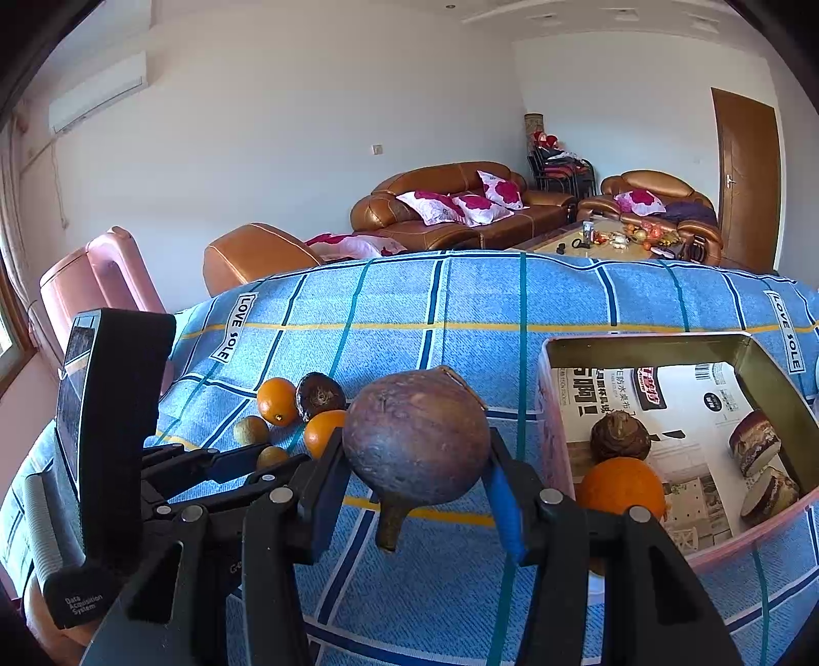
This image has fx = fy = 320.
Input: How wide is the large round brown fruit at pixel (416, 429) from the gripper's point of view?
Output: About 44 millimetres.
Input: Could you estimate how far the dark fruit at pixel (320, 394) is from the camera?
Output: About 218 millimetres.
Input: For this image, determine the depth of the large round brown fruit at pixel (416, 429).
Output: About 88 millimetres.
